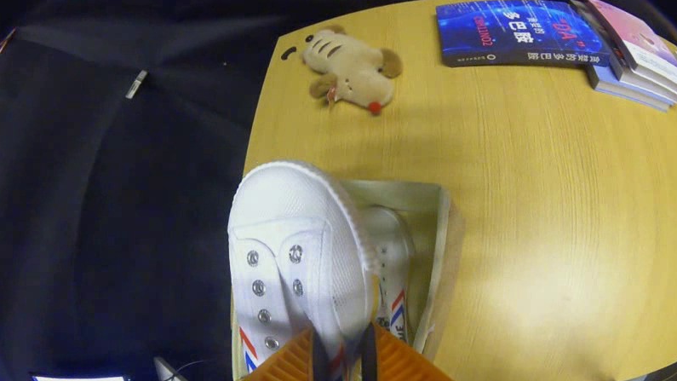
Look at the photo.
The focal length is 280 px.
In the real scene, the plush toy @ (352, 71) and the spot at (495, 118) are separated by 229 millimeters, point to point.
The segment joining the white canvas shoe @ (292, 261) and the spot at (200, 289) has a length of 797 millimeters.
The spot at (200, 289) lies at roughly 741 millimeters from the camera.
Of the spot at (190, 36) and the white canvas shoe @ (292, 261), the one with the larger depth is the spot at (190, 36).
